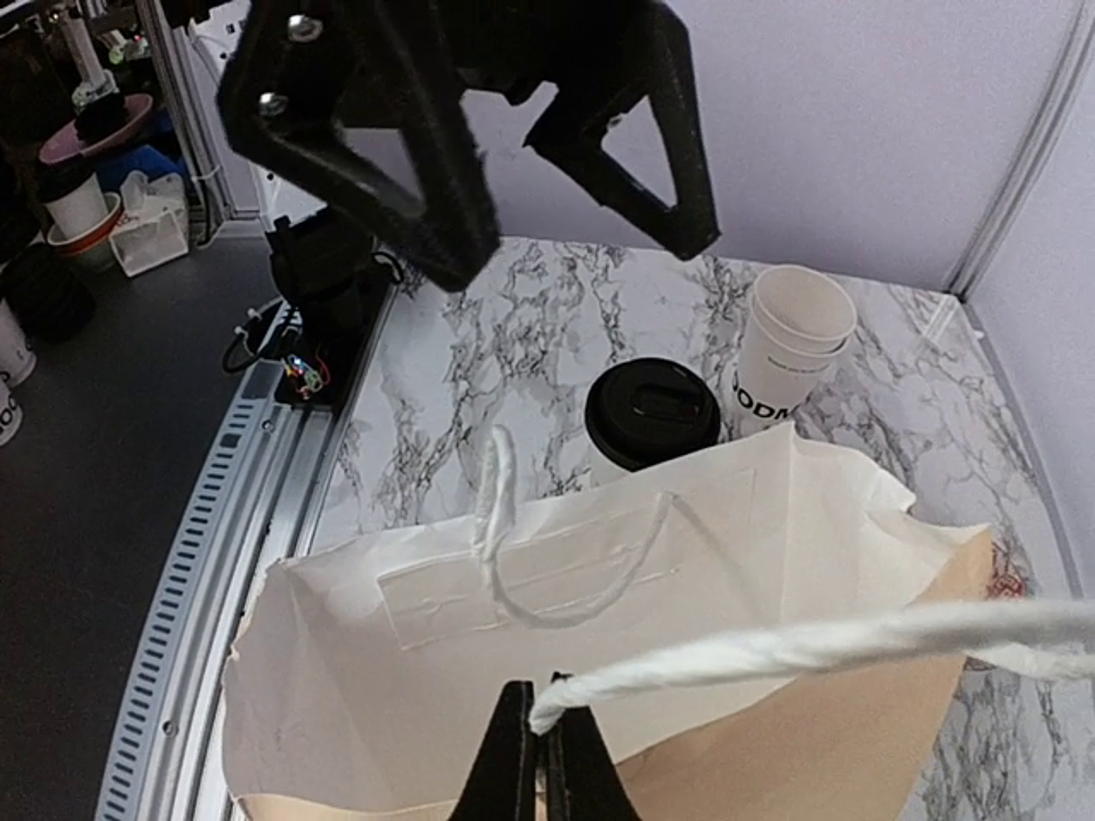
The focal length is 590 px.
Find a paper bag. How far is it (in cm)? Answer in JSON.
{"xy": [370, 666], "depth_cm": 19.9}
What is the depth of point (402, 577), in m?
0.190
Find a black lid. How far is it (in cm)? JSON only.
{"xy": [652, 411], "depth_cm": 36.5}
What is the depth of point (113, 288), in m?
0.625
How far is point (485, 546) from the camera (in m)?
0.194
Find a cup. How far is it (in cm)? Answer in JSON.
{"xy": [799, 303], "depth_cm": 45.0}
